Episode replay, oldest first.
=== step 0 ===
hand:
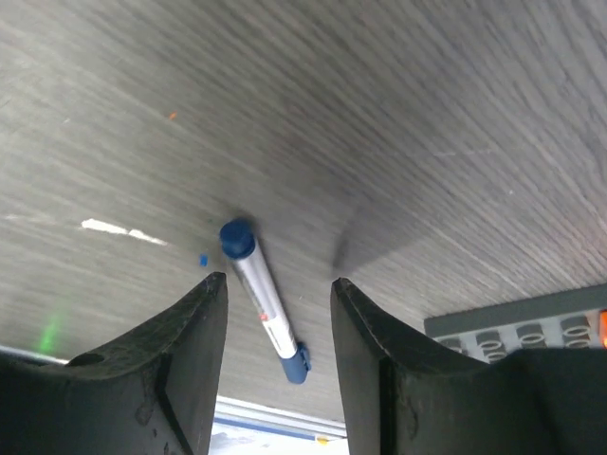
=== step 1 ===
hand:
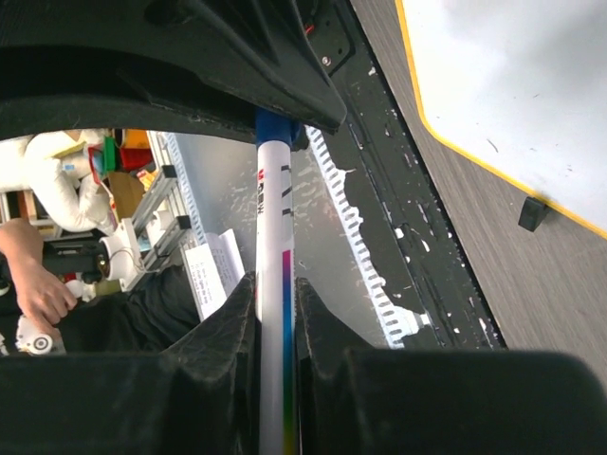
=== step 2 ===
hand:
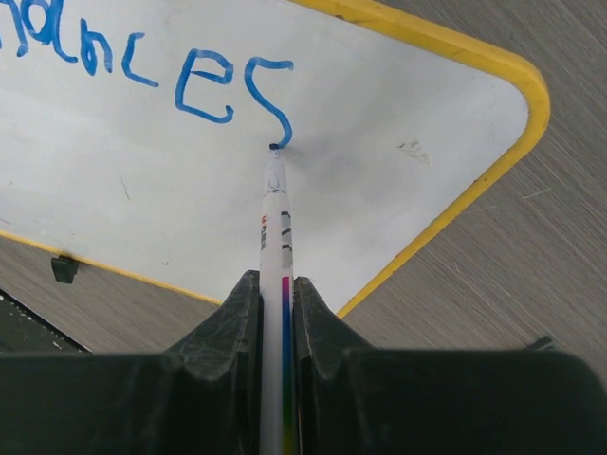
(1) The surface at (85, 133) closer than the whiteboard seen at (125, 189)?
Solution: yes
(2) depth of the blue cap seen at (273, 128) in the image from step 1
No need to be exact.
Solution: The distance between the lens and the blue cap seen at (273, 128) in the image from step 1 is 125 mm.
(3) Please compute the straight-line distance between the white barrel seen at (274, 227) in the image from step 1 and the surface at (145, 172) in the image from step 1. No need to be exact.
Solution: The actual distance between the white barrel seen at (274, 227) in the image from step 1 and the surface at (145, 172) in the image from step 1 is close to 2991 mm.
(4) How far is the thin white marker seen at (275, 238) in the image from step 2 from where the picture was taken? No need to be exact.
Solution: The scene depth at the thin white marker seen at (275, 238) in the image from step 2 is 129 mm.
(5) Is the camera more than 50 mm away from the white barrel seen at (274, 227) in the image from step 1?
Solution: yes
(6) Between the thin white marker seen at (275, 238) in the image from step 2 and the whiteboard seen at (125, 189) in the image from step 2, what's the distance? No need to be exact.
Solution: The thin white marker seen at (275, 238) in the image from step 2 and the whiteboard seen at (125, 189) in the image from step 2 sit about 133 mm from each other.
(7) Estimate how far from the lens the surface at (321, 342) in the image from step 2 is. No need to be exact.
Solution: The camera sees the surface at (321, 342) in the image from step 2 at a depth of 85 mm.
